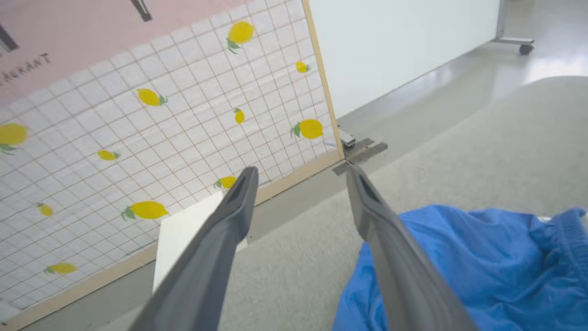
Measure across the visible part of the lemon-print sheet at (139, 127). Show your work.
Physical size ≈ 47.6 cm
Endpoints: (107, 55), (178, 211)
Size in the image = √((178 − 107)² + (211 − 55)²) = 171 px
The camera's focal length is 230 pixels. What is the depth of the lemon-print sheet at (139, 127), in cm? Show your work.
Distance from the camera = focal length × physical size / size in the image = 230 × 47.6 / 171 = 64.0 cm
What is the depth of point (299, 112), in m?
0.747
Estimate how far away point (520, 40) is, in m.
1.155
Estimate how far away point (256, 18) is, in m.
0.575
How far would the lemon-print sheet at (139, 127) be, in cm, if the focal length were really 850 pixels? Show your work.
Distance from the camera = focal length × physical size / size in the image = 850 × 47.6 / 171 = 236.6 cm
